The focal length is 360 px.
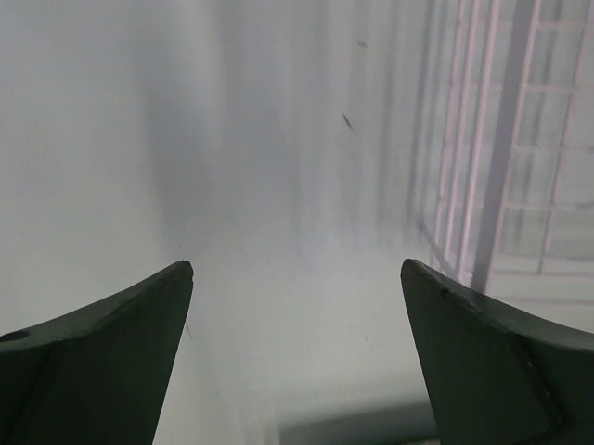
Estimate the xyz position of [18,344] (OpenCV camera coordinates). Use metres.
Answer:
(-0.052, 0.022, 0.066)

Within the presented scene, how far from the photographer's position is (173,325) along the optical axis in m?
0.127

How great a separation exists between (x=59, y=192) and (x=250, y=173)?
0.121m

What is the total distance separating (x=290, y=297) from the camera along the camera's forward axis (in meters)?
0.240

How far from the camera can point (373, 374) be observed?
254 millimetres

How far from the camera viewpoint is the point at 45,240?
23.3cm

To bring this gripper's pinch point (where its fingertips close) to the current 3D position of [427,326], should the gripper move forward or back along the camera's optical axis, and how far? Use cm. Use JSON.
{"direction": "back", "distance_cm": 3.1}

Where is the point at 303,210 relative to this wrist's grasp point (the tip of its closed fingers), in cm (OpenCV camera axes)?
(0.4, -2.7, 7.6)

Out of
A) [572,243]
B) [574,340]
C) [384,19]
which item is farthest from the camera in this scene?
[572,243]

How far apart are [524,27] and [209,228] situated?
214 millimetres

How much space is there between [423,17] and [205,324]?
230mm

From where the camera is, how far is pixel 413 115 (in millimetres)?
210

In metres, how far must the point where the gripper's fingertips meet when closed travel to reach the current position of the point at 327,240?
0.083

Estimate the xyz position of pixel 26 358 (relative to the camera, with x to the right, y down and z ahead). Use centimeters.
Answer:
(-4.6, 2.2, 6.1)

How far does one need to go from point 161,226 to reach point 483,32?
220 mm

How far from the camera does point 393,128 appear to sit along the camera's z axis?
0.212 metres

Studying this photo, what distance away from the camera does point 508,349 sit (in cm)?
7.2

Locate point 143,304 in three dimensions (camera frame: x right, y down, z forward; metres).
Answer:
(-0.045, 0.023, 0.104)

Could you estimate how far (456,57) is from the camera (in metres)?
0.201

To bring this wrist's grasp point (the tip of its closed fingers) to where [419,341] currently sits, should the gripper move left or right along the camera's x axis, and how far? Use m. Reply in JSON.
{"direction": "right", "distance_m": 0.044}

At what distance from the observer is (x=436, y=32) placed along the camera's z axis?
0.650ft

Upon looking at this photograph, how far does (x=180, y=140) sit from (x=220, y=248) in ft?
0.233

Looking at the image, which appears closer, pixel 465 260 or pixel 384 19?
pixel 384 19

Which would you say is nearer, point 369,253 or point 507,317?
point 507,317

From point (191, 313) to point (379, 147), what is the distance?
0.534 ft

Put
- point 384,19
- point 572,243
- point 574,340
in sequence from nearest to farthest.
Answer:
point 574,340, point 384,19, point 572,243

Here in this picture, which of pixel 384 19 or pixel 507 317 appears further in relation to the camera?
pixel 384 19
